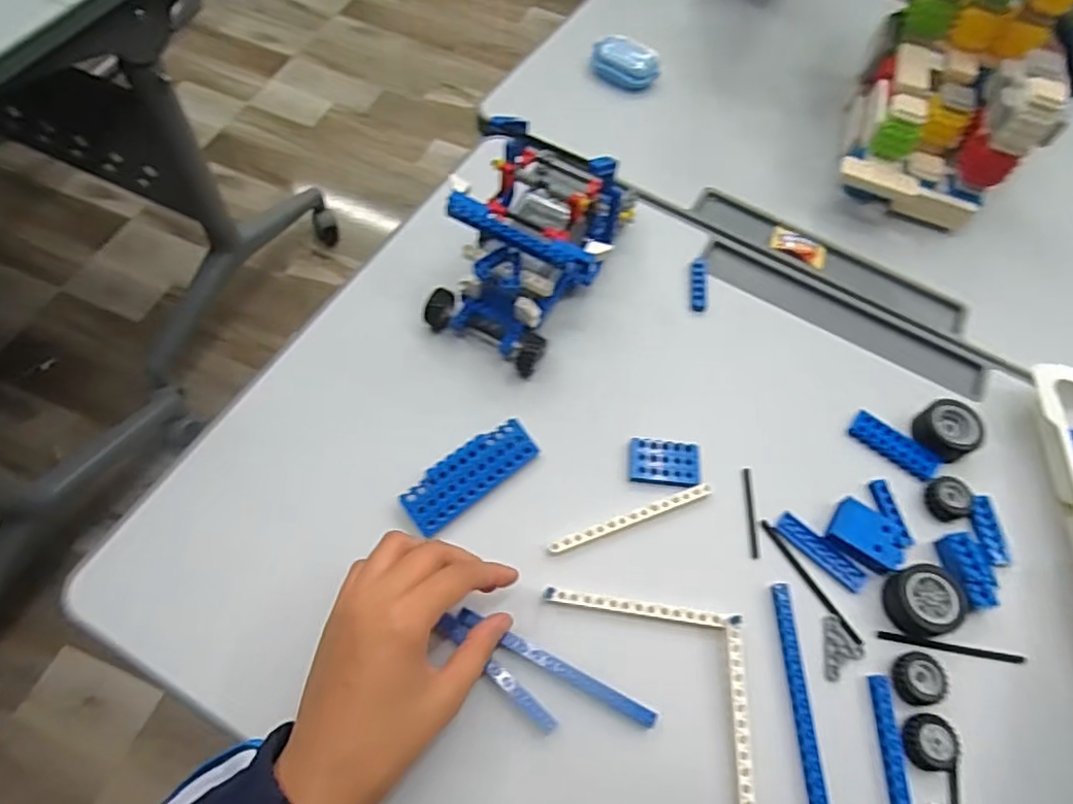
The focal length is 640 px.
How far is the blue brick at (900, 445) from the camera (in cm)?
46.1
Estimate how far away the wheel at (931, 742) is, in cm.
36.7
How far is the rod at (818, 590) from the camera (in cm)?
41.2
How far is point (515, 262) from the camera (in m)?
0.405
